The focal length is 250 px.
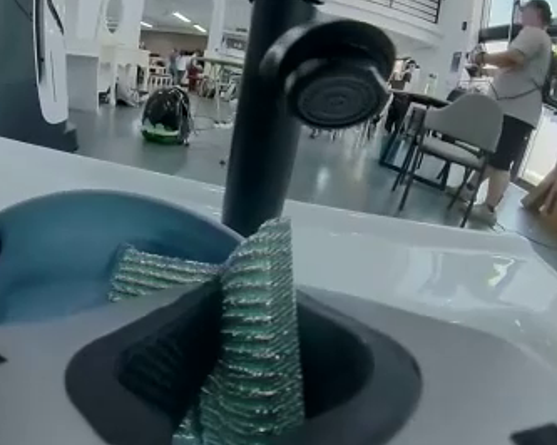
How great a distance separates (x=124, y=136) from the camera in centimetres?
164.1

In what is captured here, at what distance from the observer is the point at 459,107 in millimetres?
1126

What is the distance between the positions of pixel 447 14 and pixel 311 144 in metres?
5.497

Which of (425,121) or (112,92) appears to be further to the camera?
(112,92)

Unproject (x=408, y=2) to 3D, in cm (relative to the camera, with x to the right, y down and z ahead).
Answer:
(333.8, -494.8, 425.9)

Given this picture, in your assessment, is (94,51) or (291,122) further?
(94,51)

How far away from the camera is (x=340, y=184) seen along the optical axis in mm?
1779

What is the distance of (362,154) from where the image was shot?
2685mm

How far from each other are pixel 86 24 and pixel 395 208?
3.514 m

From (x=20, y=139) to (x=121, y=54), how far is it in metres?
2.491

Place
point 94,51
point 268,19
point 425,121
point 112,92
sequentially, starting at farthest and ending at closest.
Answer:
point 112,92 > point 94,51 > point 425,121 > point 268,19

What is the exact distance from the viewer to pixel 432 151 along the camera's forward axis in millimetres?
1426

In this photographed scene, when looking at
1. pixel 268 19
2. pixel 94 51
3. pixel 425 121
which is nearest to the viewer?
pixel 268 19

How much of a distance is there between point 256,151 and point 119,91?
3411 mm

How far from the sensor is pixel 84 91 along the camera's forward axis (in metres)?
1.868

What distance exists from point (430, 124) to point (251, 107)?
1.558m

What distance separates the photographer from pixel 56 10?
597 millimetres

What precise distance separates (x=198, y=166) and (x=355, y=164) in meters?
1.459

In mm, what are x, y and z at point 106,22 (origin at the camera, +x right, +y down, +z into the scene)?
(-2161, -2418, 2061)

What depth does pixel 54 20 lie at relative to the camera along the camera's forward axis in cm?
61.4

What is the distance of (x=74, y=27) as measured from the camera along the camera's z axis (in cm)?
154.2

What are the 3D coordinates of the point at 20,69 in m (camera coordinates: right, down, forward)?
(-0.986, -0.526, 0.548)

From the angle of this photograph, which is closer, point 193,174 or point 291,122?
point 291,122
